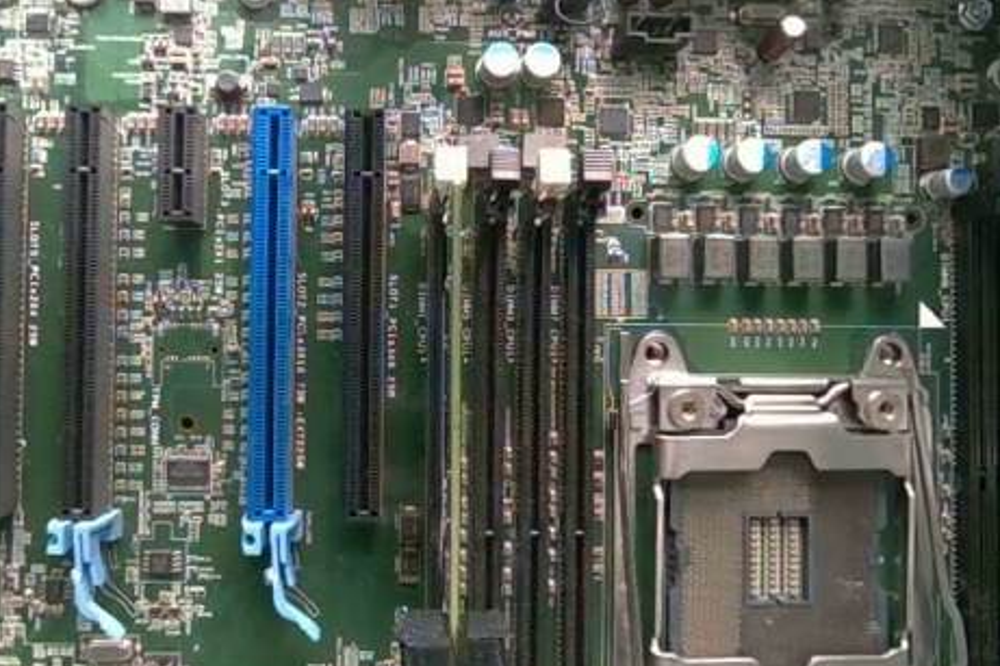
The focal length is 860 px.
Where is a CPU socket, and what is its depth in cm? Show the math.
Location: (792, 536)
Edge pixels: (614, 556), (944, 556)
Size in the image = 944 − 614 = 330 px
Physical size ≈ 7.6 cm
Distance = focal length × physical size ÷ size in the image = 860 × 7.6 ÷ 330 = 19.8 cm
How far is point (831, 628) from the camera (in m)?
0.195
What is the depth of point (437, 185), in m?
0.180
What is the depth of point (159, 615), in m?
0.192
